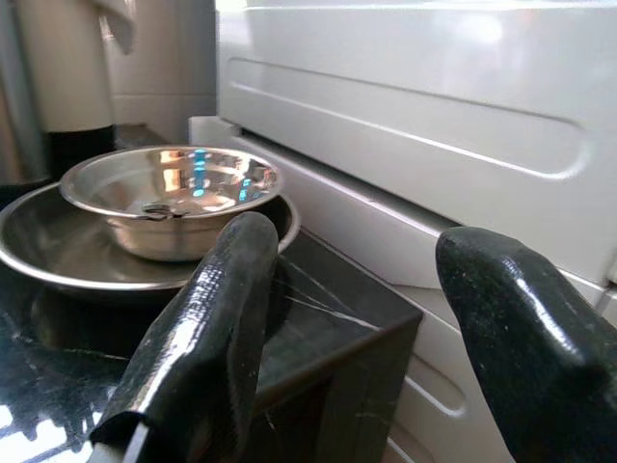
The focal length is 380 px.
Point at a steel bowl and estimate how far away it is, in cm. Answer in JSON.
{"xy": [166, 200], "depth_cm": 30.1}
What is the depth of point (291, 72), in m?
0.388
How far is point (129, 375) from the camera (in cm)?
5.6
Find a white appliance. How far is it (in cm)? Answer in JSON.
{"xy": [412, 120], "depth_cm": 28.8}
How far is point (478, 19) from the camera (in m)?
0.234
